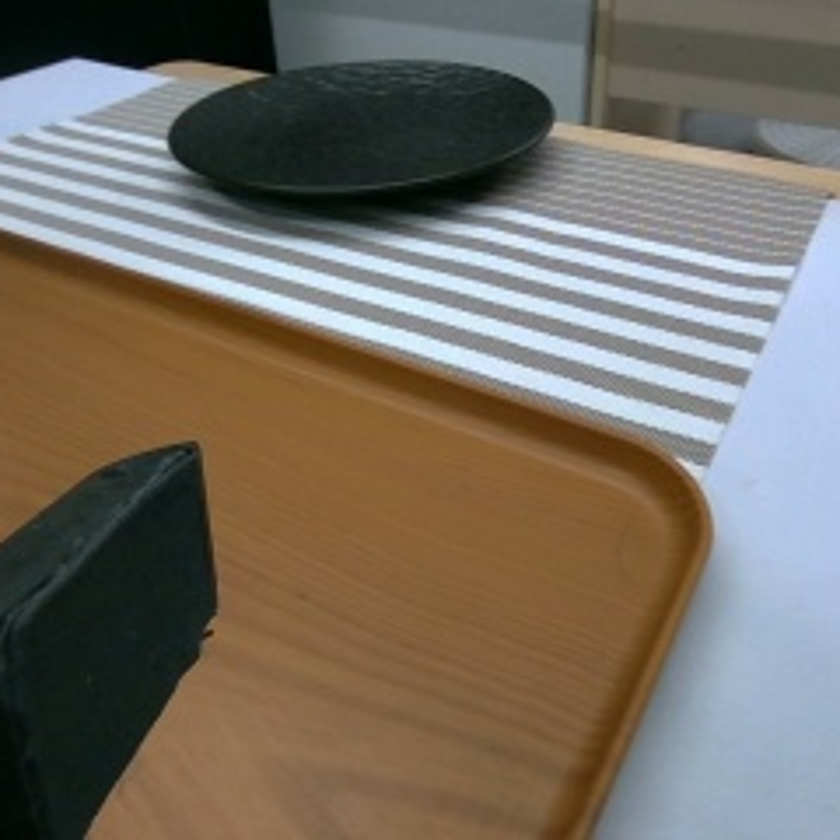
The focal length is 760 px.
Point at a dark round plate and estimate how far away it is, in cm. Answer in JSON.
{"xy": [369, 127], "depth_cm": 43.9}
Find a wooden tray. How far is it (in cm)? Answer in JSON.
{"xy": [463, 540], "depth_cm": 20.6}
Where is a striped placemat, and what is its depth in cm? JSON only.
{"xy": [582, 278], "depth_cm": 31.9}
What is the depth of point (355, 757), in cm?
16.0
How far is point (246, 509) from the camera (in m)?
0.22
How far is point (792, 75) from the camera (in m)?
1.29
